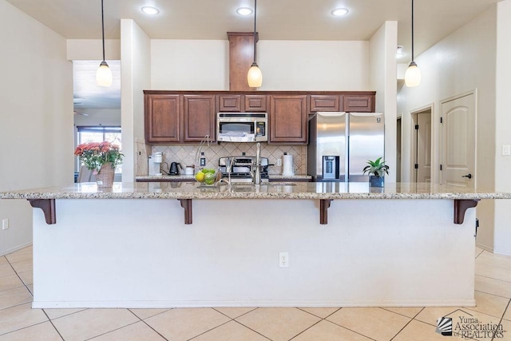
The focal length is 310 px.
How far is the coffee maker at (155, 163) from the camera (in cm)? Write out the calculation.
Edge pixels: (155, 152), (155, 175)
Real span: about 34.5 cm
Apparent span = 175 - 152 = 23 px
Distance = focal length * real span / apparent span = 310 * 34.5 / 23 = 465.0 cm
